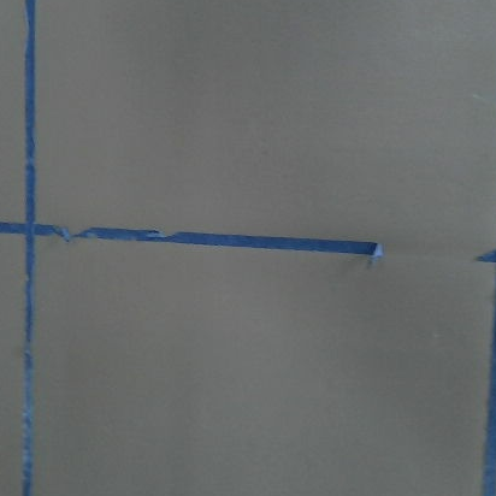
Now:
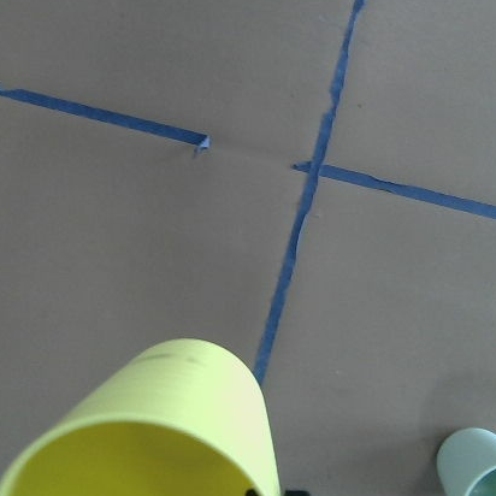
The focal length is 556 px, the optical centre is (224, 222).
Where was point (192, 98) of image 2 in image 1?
[353, 207]
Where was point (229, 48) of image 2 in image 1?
[382, 149]
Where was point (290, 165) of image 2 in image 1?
[476, 258]
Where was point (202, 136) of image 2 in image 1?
[373, 245]
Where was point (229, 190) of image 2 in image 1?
[413, 295]
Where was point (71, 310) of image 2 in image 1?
[273, 440]
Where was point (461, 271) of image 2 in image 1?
out of view
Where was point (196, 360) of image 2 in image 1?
out of view
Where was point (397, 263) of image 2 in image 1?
out of view
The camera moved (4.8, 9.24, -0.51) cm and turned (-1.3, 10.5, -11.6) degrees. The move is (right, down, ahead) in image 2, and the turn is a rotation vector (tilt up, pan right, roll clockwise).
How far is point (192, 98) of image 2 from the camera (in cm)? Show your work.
Match in image 1: (353, 207)
Lens distortion: small
Corrected for the turn = (353, 207) rotated by (1.3, -10.5, 11.6) degrees = (251, 210)
Shift in y = 210 - 98 = 112 px
Pixels from centre = 210 - 222 = -12 px
Depth = (focal length × move down - pixels from centre × move ahead) / shift = (556 × 9.24 - (-12) × (-0.51)) / 112 = (5137.44 - 6.12) / 112 = 5131.32 / 112 = 45.8 cm
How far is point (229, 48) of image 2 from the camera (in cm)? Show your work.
Match in image 1: (382, 149)
Lens distortion: small
Corrected for the turn = (382, 149) rotated by (1.3, -10.5, 11.6) degrees = (289, 161)
Shift in y = 161 - 48 = 113 px
Pixels from centre = 161 - 222 = -61 px
Depth = (focal length × move down - pixels from centre × move ahead) / shift = (556 × 9.24 - (-61) × (-0.51)) / 113 = (5137.44 - 31.11) / 113 = 5106.33 / 113 = 45.2 cm
